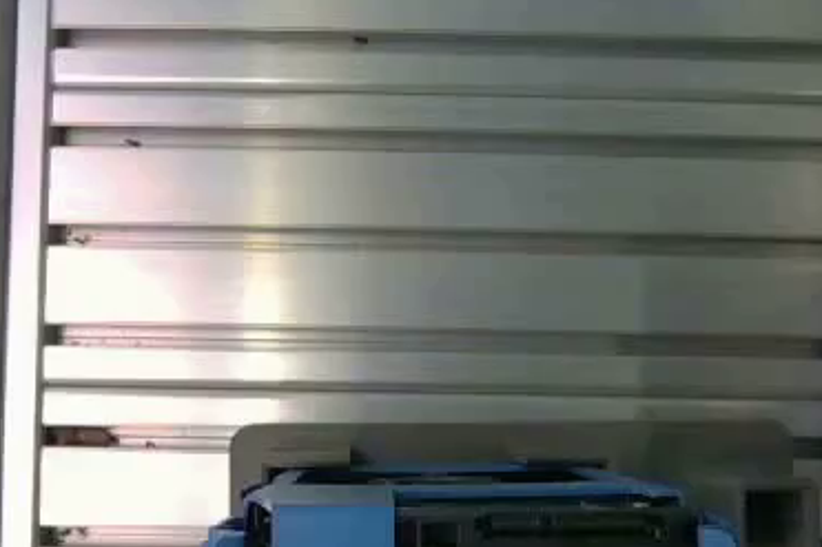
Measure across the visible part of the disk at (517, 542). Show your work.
Real size ≈ 11.1 cm
Endpoints: (204, 542), (738, 542)
Apparent size = 738 − 204 = 534 px
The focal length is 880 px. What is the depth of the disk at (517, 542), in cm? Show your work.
Distance from the camera = focal length × real size ÷ apparent size = 880 × 11.1 ÷ 534 = 18.3 cm
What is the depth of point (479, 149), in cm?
35.2
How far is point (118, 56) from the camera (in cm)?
35.3
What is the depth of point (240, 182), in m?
0.351
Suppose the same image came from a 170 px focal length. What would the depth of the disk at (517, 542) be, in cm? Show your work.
Distance from the camera = focal length × real size ÷ apparent size = 170 × 11.1 ÷ 534 = 3.5 cm
